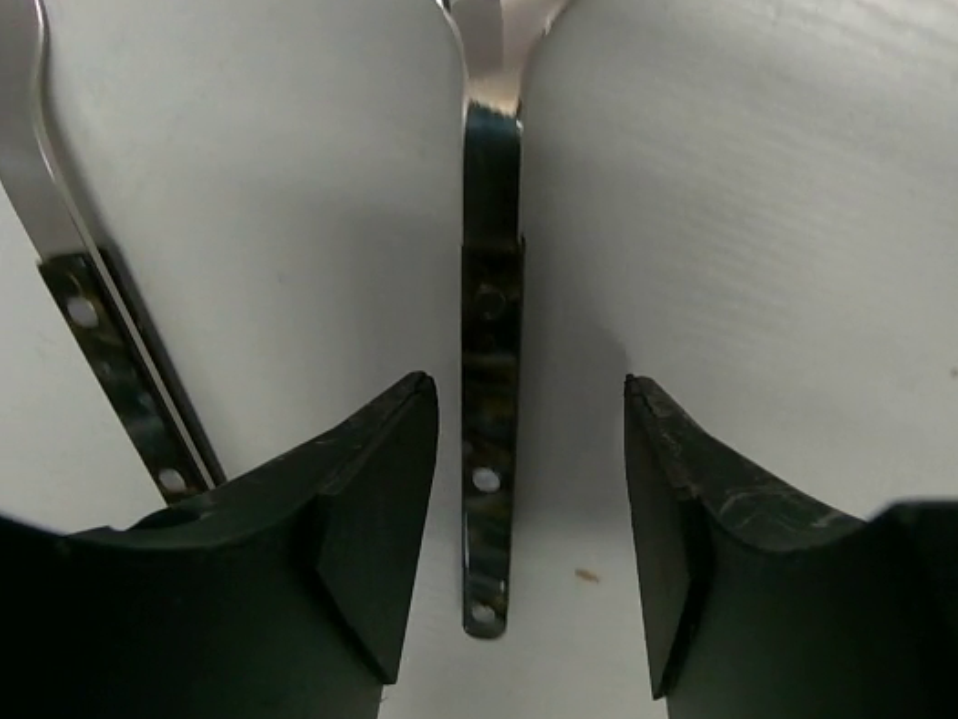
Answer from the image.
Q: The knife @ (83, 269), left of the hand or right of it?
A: left
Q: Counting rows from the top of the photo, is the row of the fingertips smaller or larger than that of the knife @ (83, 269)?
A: larger
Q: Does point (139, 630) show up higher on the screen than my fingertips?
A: no
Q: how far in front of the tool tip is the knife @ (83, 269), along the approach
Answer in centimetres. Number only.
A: 1.7
